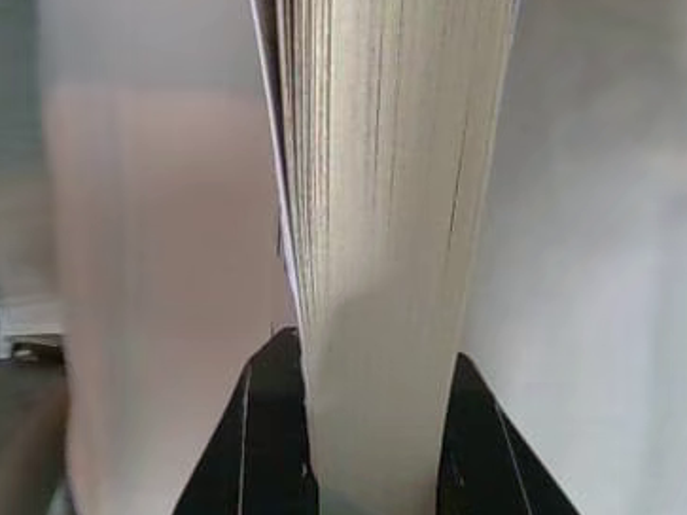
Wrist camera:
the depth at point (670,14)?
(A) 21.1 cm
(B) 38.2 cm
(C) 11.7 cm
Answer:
A
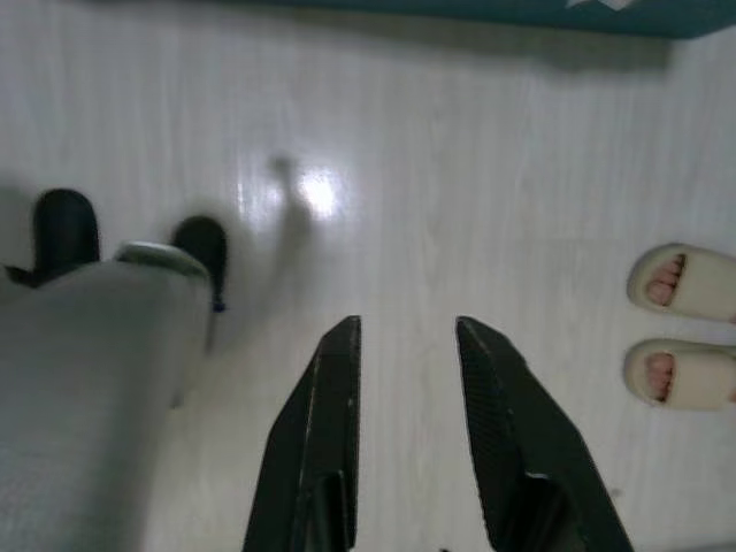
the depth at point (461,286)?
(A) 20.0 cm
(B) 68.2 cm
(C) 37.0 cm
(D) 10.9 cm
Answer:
B
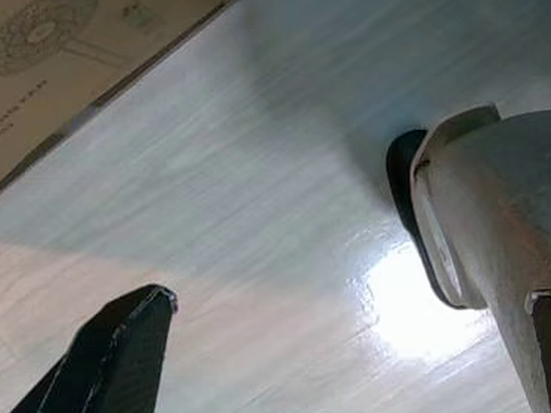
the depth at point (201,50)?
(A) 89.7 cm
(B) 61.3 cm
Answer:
B
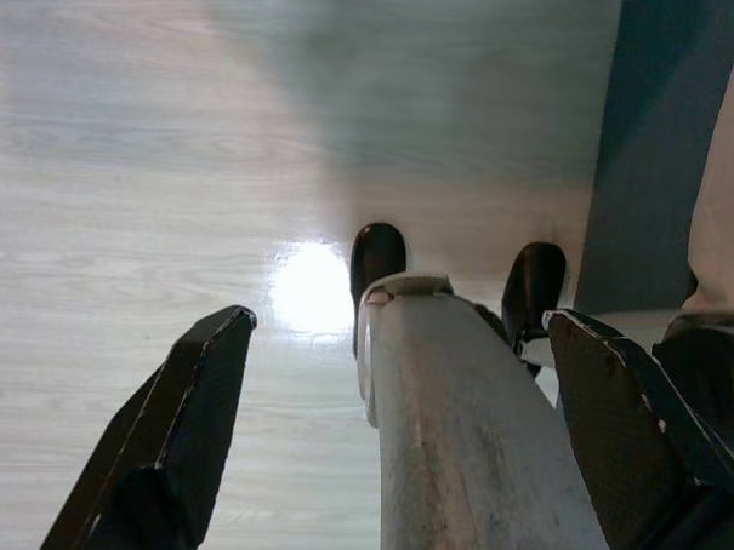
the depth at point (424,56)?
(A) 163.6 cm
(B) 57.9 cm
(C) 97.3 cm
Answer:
B
